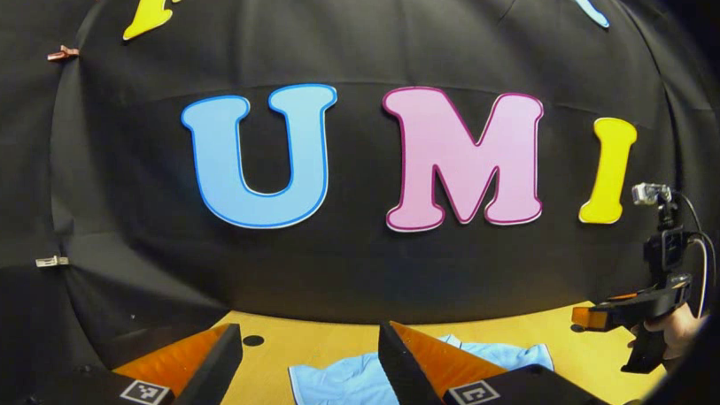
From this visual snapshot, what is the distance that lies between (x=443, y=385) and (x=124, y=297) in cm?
83.5

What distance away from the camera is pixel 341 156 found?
0.54 m

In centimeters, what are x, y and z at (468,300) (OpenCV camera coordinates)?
(27.2, 26.6, 62.7)

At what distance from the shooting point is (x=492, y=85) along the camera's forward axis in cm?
50.6

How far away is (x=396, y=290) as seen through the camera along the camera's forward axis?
62.4 cm

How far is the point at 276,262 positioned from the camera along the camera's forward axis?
60.9cm

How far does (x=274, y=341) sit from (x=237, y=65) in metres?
0.72

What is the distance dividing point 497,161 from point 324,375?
1.973 feet

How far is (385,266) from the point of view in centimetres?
59.8

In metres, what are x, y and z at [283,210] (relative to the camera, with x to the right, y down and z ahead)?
(-0.151, 0.017, 0.556)

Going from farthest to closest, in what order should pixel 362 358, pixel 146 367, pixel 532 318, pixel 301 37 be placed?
pixel 532 318 > pixel 362 358 > pixel 301 37 > pixel 146 367

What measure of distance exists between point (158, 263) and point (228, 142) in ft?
1.40

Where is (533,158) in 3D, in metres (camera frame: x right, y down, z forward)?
(0.380, -0.104, 0.531)

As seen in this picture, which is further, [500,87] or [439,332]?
[439,332]

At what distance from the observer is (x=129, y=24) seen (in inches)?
18.05

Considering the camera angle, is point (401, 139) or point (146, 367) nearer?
point (146, 367)

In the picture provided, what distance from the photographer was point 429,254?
58.6 centimetres

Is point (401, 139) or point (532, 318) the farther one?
point (532, 318)

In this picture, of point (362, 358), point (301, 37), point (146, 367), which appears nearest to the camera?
point (146, 367)

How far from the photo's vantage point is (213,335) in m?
0.12

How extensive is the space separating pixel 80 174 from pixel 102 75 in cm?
34.2

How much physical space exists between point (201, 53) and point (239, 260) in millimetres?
562

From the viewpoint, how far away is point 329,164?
0.54m
